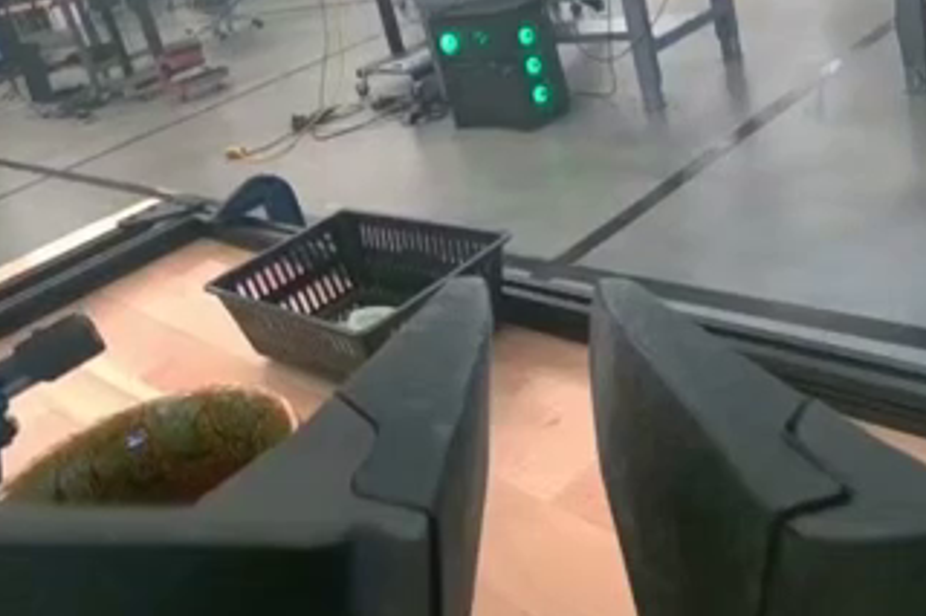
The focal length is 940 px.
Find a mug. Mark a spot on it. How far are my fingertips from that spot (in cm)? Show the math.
Where the fingertips would meet: at (533, 332), depth ≈ 10.9 cm
Mug: at (149, 441), depth ≈ 30.0 cm
Ahead = object depth - fingertip depth = 30.0 - 10.9 = 19.1 cm
Right of the fingertips ≈ -10.5 cm
Down from the fingertips ≈ 6.8 cm
Straight-line distance = sqrt(ahead^2 + right^2 + down^2) = sqrt(19.1^2 + (-10.5)^2 + 6.8^2) = 22.8 cm
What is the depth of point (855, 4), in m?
3.86
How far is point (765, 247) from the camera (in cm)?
241.0
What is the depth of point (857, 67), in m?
3.48
